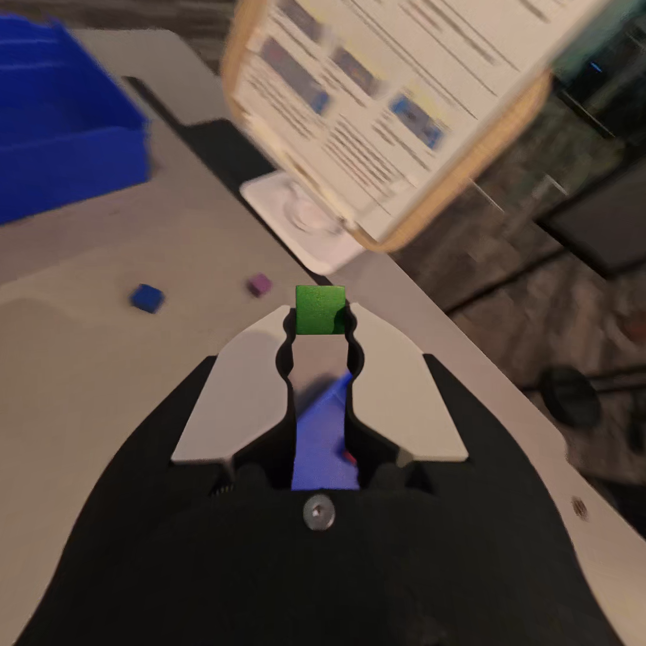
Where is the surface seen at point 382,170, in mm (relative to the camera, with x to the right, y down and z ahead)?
(70, -180, 320)

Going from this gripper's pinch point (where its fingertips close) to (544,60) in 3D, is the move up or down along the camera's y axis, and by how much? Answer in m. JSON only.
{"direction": "up", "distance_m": 0.216}

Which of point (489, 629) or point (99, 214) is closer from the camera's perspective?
point (489, 629)

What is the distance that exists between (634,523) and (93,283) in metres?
1.293

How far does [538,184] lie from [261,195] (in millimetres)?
3476

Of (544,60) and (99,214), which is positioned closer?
(544,60)

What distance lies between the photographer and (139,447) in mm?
66

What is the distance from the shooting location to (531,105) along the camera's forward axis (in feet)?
0.802

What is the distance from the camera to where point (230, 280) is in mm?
419

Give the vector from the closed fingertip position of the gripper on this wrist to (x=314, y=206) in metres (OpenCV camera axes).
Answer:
(-0.016, -0.219, 0.378)

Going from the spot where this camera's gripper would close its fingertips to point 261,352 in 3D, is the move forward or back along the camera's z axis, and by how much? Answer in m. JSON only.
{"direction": "back", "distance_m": 0.049}

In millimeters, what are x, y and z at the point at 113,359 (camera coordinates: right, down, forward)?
(-254, 45, 328)

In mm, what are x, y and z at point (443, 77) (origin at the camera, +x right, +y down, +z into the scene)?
(117, -238, 263)

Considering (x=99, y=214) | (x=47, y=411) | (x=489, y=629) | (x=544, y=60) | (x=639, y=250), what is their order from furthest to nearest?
(x=639, y=250)
(x=99, y=214)
(x=47, y=411)
(x=544, y=60)
(x=489, y=629)

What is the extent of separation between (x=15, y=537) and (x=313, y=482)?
28.8cm

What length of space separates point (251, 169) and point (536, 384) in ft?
6.031

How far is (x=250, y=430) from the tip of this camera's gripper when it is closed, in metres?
0.085

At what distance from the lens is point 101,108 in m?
0.415

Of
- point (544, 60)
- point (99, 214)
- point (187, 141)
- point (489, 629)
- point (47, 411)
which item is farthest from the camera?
point (187, 141)

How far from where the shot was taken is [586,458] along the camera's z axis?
149.8 centimetres

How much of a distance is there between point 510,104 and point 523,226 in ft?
8.747

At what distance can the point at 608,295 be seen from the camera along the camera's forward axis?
2349 mm

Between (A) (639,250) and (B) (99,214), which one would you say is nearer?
(B) (99,214)

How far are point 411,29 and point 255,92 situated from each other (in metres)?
0.197

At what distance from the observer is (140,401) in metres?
0.320

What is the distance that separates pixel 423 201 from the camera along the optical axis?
315 mm

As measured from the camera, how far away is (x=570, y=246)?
638mm
